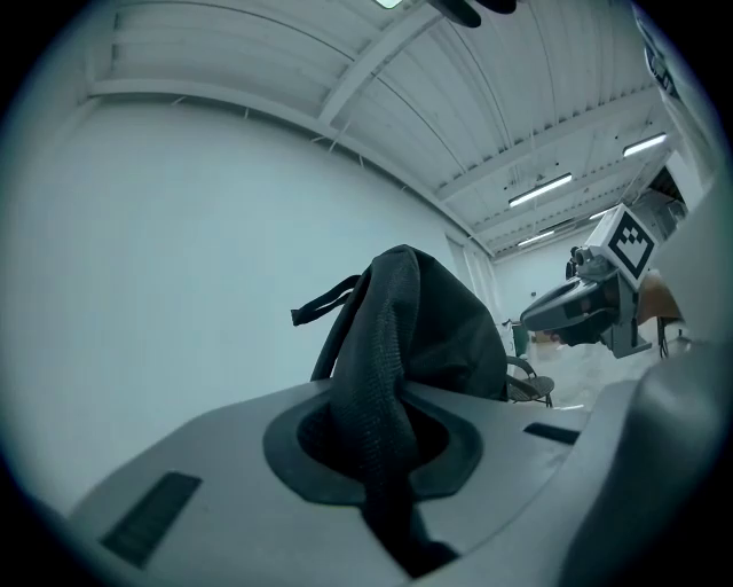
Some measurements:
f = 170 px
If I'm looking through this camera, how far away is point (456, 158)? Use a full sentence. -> The distance between the lens and point (456, 158) is 190.9 cm.
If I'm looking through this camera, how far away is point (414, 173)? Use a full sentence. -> The distance between the lens and point (414, 173) is 215.1 cm.
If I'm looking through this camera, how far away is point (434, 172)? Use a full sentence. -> The distance between the lens and point (434, 172) is 216.2 cm.
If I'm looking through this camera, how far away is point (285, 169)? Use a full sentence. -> The distance between the lens and point (285, 169) is 103.5 cm.
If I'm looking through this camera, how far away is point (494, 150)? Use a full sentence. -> The distance between the lens and point (494, 150) is 171.2 cm.
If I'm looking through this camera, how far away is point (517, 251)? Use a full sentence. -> The distance between the lens and point (517, 251) is 492.3 cm.
